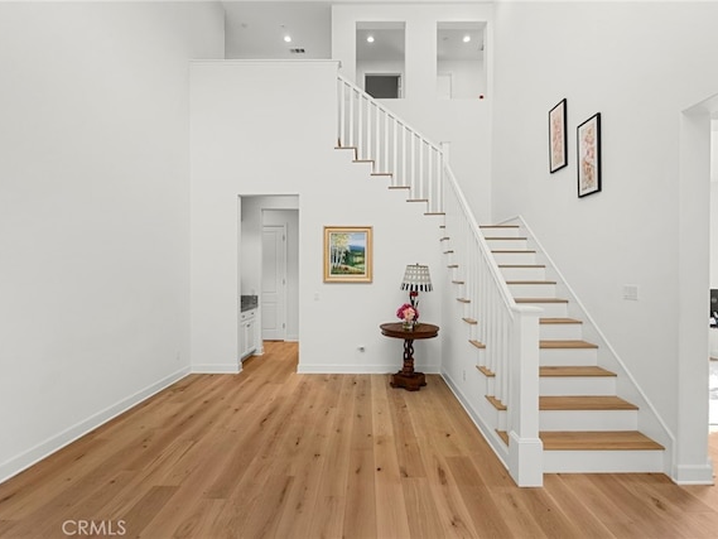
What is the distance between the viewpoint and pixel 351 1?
6265 mm

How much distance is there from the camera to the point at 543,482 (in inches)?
96.9

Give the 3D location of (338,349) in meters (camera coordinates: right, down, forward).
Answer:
(-0.27, 1.07, 5.16)

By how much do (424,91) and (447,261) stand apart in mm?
3220

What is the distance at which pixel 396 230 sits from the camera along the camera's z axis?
5.15m

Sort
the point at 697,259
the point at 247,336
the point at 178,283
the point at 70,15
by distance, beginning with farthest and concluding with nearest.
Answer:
the point at 247,336 → the point at 178,283 → the point at 70,15 → the point at 697,259

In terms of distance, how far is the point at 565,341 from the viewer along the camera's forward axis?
3.54m

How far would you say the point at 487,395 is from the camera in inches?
123

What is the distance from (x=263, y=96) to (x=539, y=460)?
16.7 ft

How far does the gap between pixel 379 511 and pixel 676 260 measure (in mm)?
2450

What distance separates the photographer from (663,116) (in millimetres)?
2621

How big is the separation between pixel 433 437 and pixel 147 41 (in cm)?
489

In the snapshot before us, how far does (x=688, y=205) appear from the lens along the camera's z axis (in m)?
2.44

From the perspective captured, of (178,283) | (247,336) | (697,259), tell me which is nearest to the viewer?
(697,259)

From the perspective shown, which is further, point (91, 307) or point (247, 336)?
point (247, 336)

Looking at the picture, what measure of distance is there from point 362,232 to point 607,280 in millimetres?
2871

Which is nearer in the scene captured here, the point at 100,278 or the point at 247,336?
the point at 100,278

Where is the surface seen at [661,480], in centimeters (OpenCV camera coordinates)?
(198, 138, 248)

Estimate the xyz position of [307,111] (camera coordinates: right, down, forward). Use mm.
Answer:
(-693, -2117, 5168)

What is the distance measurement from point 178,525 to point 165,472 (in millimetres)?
634

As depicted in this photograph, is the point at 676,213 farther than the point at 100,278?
No

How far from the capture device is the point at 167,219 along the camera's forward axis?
456 centimetres

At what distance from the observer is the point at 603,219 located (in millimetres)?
3328
